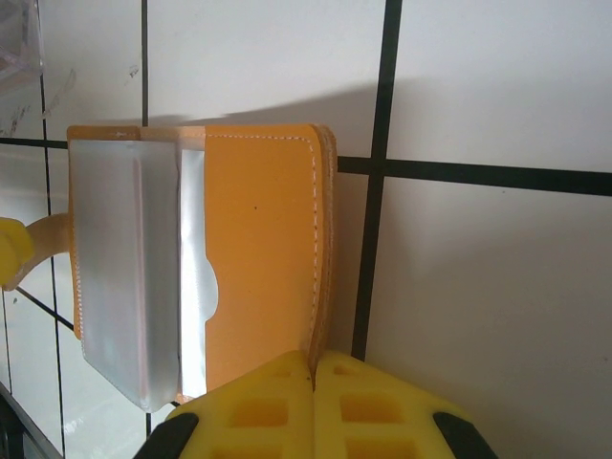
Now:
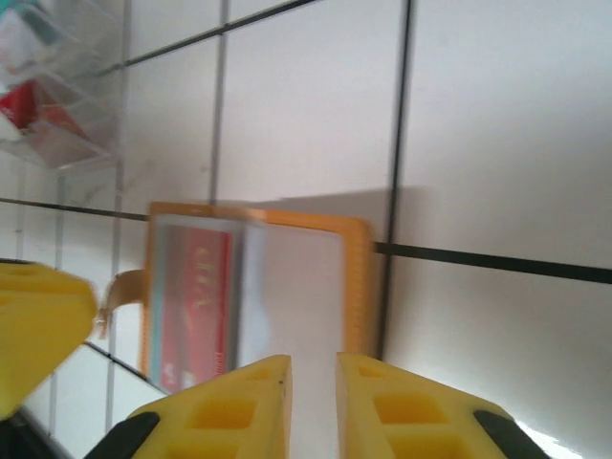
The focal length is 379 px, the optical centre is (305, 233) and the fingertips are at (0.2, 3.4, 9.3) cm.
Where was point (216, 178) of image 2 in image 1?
[147, 85]
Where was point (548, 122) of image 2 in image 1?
out of view
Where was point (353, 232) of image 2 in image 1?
[309, 145]
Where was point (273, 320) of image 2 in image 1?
[219, 275]
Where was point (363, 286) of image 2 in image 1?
[321, 219]
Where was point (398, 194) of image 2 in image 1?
[387, 92]
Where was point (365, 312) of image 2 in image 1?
[324, 256]
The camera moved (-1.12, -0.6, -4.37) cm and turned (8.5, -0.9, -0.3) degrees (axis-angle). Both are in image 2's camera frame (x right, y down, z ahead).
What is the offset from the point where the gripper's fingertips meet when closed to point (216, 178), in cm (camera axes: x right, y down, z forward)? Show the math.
Same point in image 1: (147, 85)
Lens distortion: small
Without the rotation = (147, 85) rotated by (-8.5, 0.9, 0.3) degrees = (161, 147)
Disparity in x = 161 - 216 = -55 px
Pixels from centre = 161 - 305 = -144 px
Depth = (focal length × move right - pixels from centre × move ahead) / disparity = (379 × (-1.12) - (-144) × (-4.37)) / (-55) = (-424.48 - 629.28) / (-55) = -1053.76 / (-55) = 19.2 cm
Right of the camera = (x - centre x) × depth / focal length = (216 - 305) × 19.2 / 379 = -4.5 cm
Down from the camera = (y - centre y) × depth / focal length = (178 - 233) × 19.2 / 379 = -2.8 cm
From the fingertips = (right, down, depth) - fingertips = (-4.5, -2.8, 19.2) - (0.2, 3.4, 9.3) = (-4.7, -6.2, 9.9) cm
If I closed now, would that point be between the fingertips? no
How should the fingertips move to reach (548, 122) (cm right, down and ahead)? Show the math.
Same point in image 1: out of view, so can't triangulate
Depth by eye ≈ 10.5 cm
Right of the camera = (x - centre x) × depth / focal length = (548 - 305) × 10.5 / 379 = 6.7 cm
Down from the camera = (y - centre y) × depth / focal length = (122 - 233) × 10.5 / 379 = -3.1 cm
From the fingertips = (right, down, depth) - fingertips = (6.7, -3.1, 10.5) - (0.2, 3.4, 9.3) = (6.5, -6.5, 1.2) cm
If I closed now, would that point be between the fingertips? no
